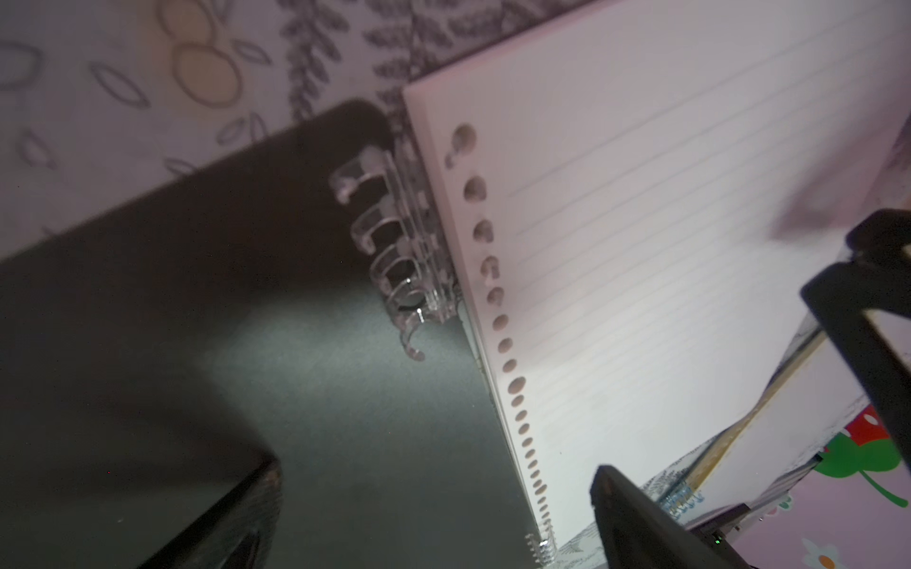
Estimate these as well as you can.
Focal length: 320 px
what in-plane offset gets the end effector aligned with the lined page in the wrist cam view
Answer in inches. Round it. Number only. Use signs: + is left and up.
-2, 3

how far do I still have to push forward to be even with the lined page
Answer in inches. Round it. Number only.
1

